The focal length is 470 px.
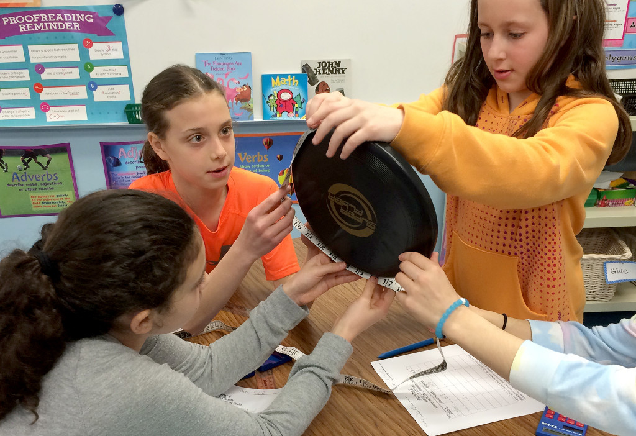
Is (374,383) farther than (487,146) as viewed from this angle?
Yes

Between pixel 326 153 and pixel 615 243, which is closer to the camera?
pixel 326 153

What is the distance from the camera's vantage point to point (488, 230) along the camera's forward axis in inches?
43.4

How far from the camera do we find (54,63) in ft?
7.52

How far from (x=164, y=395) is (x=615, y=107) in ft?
3.21

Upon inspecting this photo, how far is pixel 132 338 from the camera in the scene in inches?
32.5

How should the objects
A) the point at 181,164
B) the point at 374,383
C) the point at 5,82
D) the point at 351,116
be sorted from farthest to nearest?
the point at 5,82 > the point at 181,164 > the point at 374,383 > the point at 351,116

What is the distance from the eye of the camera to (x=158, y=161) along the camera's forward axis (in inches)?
67.0

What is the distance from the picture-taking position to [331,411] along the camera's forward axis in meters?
0.91

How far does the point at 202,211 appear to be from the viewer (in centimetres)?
157

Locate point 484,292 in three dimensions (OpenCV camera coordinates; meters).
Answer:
(0.41, 0.19, 1.18)

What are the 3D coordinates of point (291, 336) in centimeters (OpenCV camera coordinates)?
(-6, 29, 116)

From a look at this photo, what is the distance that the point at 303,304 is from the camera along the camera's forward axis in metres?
1.07

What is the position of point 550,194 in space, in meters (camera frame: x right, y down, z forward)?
(0.39, -0.04, 0.80)

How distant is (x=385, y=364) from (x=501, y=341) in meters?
0.33

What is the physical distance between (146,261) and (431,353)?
2.19ft

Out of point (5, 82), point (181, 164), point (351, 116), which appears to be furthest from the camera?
point (5, 82)

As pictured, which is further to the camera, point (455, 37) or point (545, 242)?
point (455, 37)

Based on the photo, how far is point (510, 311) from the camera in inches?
45.1

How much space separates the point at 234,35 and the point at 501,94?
1.57 meters

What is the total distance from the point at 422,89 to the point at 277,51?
80cm

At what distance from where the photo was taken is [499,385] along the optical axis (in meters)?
0.96

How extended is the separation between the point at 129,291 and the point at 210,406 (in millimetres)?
224
